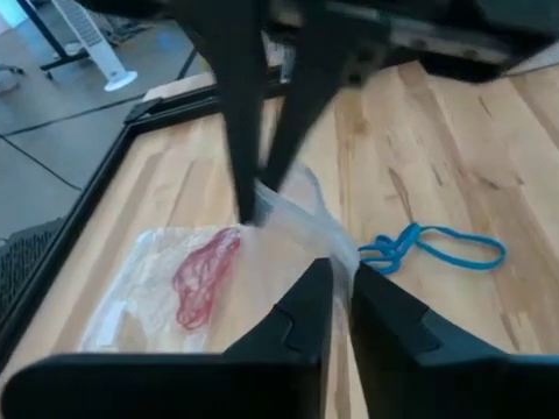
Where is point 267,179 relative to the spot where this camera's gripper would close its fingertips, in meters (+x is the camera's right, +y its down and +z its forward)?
(-0.023, -0.031, 0.027)

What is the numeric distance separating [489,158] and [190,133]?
1.473 feet

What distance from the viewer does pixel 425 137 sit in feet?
1.396

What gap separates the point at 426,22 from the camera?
0.129 metres

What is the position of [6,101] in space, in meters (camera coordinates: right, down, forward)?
(-2.937, -1.161, 4.283)

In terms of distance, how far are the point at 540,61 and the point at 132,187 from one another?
56.8cm

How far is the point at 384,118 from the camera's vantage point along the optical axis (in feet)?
1.570

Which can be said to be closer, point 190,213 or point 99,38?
point 190,213

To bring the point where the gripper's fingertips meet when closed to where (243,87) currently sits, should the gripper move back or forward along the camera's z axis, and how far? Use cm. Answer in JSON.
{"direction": "forward", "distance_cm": 1.8}

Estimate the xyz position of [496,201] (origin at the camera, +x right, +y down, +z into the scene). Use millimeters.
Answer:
(200, -7, 332)

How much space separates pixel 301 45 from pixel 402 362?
4.05 inches

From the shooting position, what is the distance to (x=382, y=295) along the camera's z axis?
0.079m

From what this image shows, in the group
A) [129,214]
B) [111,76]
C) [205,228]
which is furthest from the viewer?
[111,76]

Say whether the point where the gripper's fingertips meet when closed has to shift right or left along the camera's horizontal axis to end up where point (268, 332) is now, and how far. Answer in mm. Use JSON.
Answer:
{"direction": "left", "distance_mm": 20}

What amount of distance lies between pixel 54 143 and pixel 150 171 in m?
2.873

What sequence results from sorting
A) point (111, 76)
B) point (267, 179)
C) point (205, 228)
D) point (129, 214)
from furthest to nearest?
point (111, 76)
point (129, 214)
point (205, 228)
point (267, 179)

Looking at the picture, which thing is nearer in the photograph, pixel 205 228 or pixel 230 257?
pixel 230 257

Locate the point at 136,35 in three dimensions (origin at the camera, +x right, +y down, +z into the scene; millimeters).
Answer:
(-1647, -2021, 4512)

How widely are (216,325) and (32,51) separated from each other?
5.134 meters

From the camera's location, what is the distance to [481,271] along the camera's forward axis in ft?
0.958

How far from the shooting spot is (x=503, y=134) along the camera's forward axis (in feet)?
1.266

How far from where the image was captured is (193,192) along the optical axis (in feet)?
1.669

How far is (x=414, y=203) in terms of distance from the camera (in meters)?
0.366

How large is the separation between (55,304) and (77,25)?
130.46 inches

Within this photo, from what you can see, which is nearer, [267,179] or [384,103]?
[267,179]

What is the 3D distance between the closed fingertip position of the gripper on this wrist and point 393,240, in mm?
252

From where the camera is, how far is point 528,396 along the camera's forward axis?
3.4 cm
